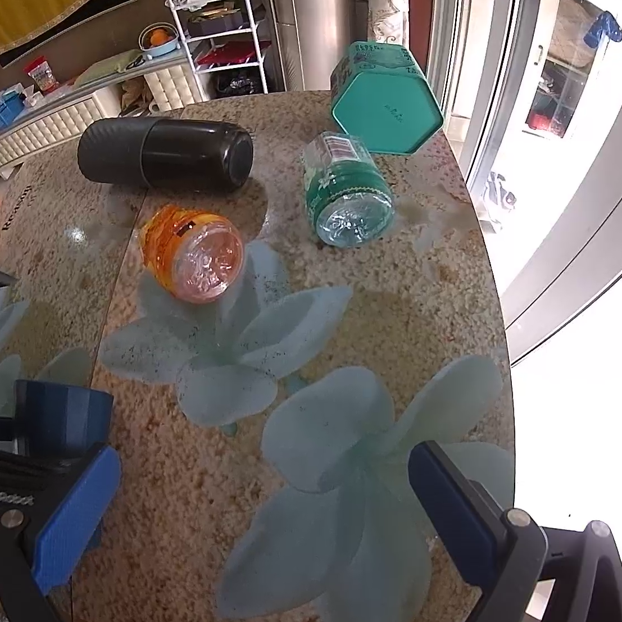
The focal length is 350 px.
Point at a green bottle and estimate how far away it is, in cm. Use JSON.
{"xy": [345, 200], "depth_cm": 21.1}
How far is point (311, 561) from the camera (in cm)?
18.8
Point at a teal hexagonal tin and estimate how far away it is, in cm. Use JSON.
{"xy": [385, 101], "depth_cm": 23.8}
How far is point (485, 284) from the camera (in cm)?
23.4
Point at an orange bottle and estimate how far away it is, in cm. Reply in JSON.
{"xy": [194, 253], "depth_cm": 21.4}
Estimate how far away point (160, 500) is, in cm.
21.6
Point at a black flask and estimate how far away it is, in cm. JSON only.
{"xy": [166, 155], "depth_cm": 25.9}
